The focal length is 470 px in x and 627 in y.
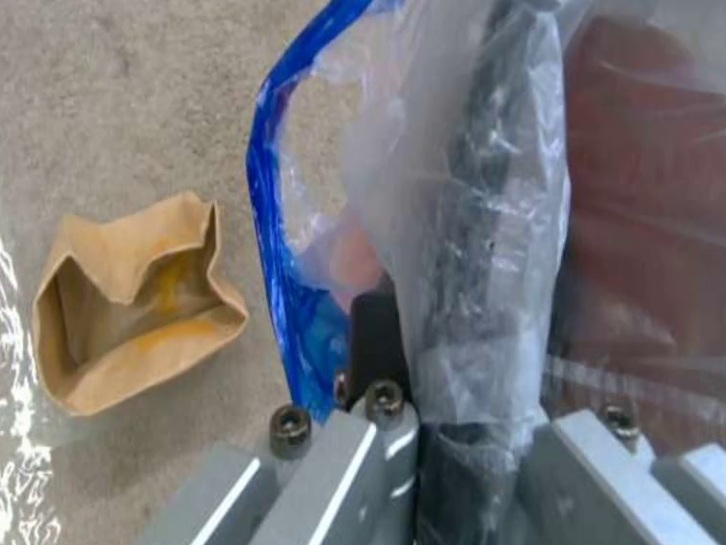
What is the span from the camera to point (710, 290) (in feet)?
0.586

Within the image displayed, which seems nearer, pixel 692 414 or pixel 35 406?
pixel 692 414

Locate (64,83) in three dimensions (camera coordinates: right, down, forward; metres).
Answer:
(-0.249, -0.118, 0.398)

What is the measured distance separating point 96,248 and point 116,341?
57 millimetres

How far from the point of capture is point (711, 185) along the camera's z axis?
6.82 inches

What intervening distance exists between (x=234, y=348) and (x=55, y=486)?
0.157 meters

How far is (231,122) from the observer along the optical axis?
445 millimetres

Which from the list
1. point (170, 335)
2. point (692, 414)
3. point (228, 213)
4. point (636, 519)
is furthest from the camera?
point (228, 213)

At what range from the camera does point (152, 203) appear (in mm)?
414

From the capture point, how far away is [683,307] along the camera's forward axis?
180 mm

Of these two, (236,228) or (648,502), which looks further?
(236,228)

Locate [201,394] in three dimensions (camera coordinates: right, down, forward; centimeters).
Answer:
(-14.2, 8.0, 41.4)

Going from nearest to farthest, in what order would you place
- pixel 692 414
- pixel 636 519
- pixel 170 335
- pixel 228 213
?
pixel 636 519
pixel 692 414
pixel 170 335
pixel 228 213

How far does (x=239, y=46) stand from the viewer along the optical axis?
455 millimetres

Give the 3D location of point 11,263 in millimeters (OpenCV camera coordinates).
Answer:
(-276, -5, 373)

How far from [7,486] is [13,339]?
0.084m

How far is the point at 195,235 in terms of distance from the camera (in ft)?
1.227

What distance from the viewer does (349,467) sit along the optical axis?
7.8 cm

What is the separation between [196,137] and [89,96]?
0.088 m

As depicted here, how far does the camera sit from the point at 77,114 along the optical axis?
39.9 centimetres

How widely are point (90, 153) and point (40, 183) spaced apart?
1.62 inches
